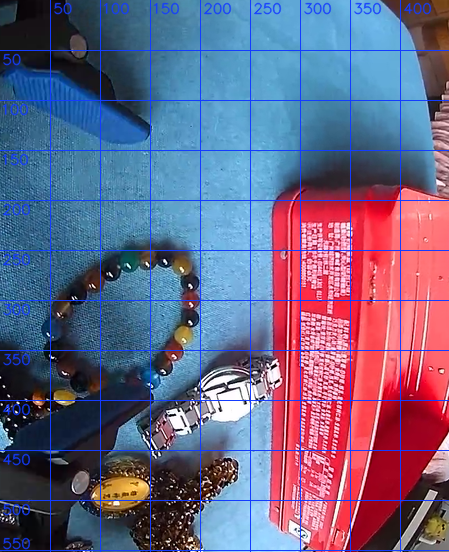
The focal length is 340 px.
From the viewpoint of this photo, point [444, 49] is 80.1 inches away.
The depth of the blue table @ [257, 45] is 6.1 inches.
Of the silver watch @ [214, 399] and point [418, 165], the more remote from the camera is point [418, 165].
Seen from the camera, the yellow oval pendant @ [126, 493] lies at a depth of 4.9 inches.
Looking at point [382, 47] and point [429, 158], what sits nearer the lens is point [382, 47].
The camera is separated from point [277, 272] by 6.8 inches.
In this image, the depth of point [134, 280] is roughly 5.1 inches.
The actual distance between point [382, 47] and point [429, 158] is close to 5.7 inches.
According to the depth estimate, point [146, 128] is 4.1 inches from the camera.
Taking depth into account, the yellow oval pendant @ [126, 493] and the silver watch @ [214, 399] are 2.5 inches apart.
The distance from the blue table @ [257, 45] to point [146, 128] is 4.1 inches.
